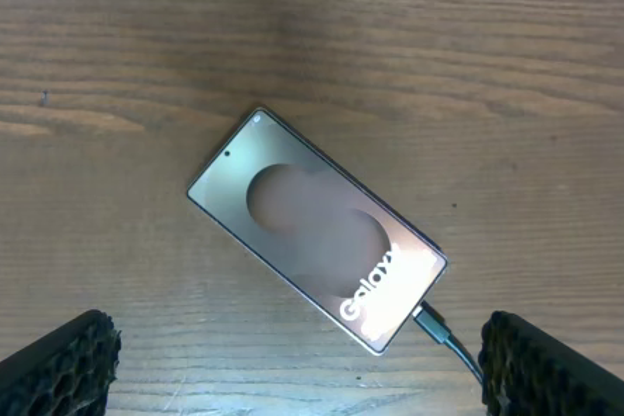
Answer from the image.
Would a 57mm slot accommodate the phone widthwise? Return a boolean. false
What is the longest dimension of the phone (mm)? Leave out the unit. 161
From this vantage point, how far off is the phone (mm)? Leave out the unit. 294
